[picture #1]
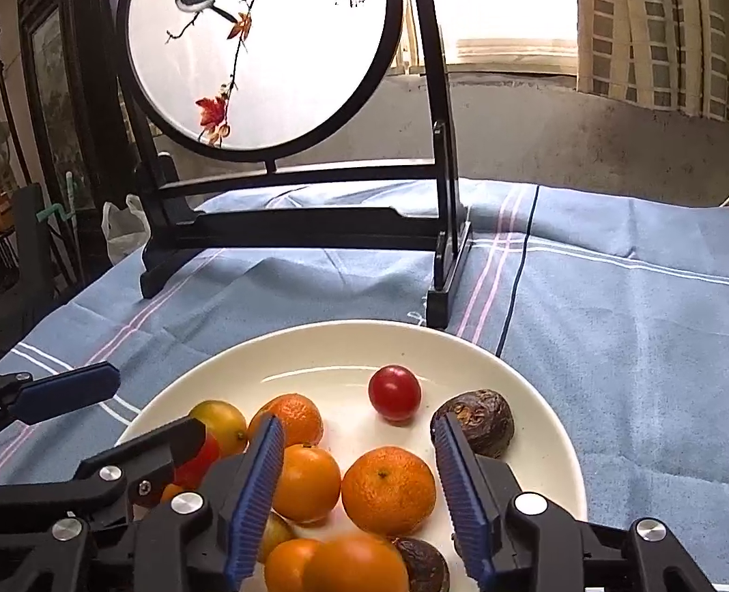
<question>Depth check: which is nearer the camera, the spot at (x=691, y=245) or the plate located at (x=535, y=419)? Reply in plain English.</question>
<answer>Pretty sure it's the plate located at (x=535, y=419).</answer>
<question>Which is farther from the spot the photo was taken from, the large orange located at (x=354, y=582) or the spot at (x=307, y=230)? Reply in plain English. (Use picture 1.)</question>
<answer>The farther one is the spot at (x=307, y=230).</answer>
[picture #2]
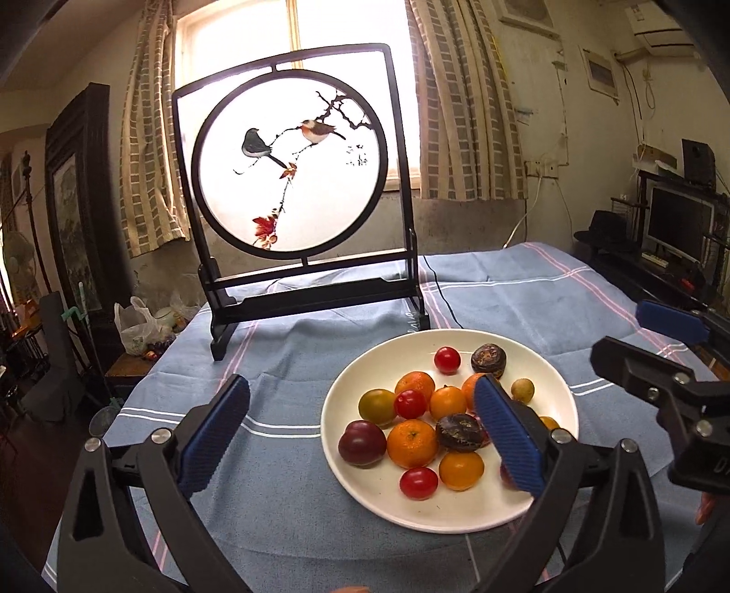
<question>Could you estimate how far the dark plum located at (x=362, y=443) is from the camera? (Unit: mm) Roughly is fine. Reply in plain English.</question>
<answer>It's about 210 millimeters away.</answer>
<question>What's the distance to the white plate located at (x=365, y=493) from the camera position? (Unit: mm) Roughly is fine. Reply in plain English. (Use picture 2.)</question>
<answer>Looks like 181 millimeters.</answer>
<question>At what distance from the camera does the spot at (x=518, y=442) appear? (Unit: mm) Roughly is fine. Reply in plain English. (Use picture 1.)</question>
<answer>Somewhere near 197 millimeters.</answer>
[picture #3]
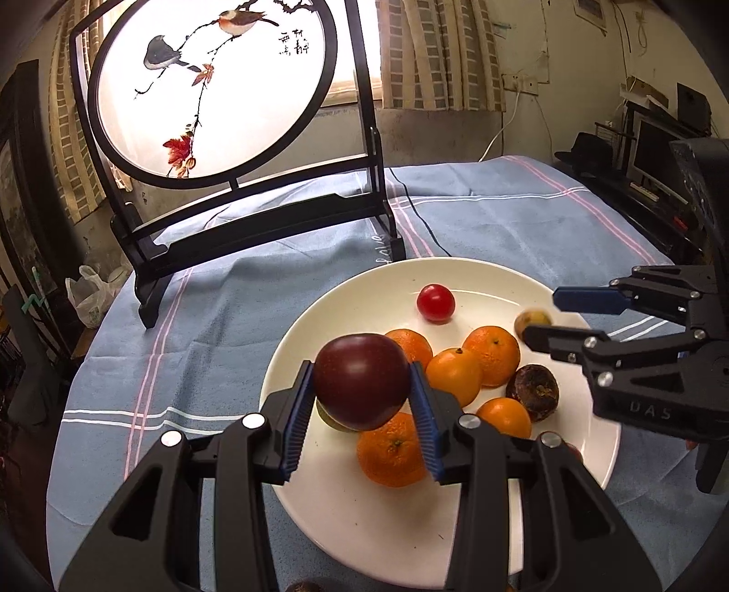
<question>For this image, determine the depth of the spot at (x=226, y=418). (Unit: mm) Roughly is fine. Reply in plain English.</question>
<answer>195 millimeters or so.</answer>
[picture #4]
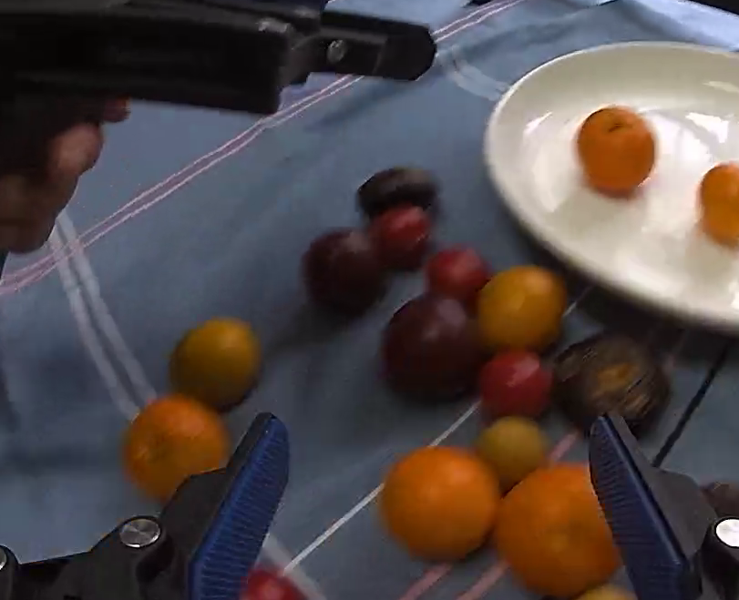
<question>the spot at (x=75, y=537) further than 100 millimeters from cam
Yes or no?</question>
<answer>yes</answer>
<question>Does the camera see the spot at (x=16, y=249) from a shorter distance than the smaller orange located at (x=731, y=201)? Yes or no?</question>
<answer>yes</answer>
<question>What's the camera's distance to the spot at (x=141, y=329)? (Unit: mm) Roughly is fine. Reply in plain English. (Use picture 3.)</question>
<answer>I'd estimate 286 millimeters.</answer>
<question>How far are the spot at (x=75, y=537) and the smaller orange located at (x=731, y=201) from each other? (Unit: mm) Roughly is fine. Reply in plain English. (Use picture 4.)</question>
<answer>Roughly 328 millimeters.</answer>
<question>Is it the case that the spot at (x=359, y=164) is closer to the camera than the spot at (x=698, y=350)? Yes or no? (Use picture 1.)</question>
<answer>no</answer>
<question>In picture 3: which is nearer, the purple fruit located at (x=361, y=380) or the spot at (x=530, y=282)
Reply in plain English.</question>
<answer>I'd say the purple fruit located at (x=361, y=380).</answer>
